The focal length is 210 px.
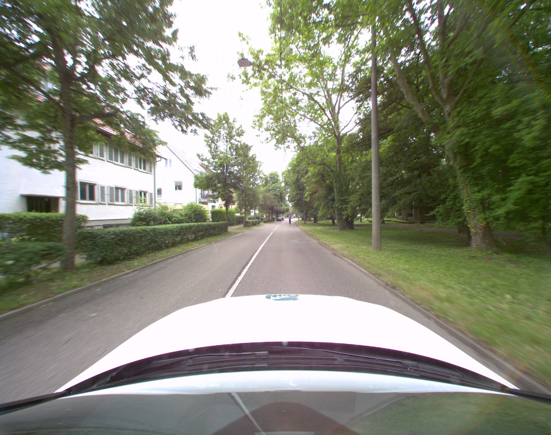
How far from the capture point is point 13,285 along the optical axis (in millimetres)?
4062

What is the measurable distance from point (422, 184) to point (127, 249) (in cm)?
1226

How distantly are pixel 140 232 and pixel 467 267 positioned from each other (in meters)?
10.2

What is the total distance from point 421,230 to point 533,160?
38.8 ft

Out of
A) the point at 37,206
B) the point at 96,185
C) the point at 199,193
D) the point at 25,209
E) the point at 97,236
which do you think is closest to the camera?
the point at 97,236

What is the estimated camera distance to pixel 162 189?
86.1 feet

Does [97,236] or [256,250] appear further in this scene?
[256,250]

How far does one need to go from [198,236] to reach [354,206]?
10246mm

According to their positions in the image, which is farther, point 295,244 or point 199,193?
point 199,193

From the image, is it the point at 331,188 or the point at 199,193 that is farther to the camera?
the point at 199,193

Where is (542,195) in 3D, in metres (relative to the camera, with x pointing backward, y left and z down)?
(-5.62, -7.17, -0.55)

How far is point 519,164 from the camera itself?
19.9 ft

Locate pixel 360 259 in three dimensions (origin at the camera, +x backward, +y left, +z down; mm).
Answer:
(-6395, -2528, 1333)

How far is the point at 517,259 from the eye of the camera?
5979 millimetres

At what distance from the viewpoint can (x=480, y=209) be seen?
7018 millimetres

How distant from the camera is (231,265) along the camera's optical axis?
670 centimetres

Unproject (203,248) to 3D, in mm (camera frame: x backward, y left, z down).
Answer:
(-10778, 3966, 1670)

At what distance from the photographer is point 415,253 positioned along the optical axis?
25.1 ft

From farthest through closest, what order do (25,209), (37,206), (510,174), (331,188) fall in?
(331,188), (37,206), (25,209), (510,174)

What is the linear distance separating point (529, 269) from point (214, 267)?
8336 millimetres

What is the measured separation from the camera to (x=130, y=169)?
15712mm

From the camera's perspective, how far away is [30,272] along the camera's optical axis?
4182mm

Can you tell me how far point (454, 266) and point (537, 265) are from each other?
198cm
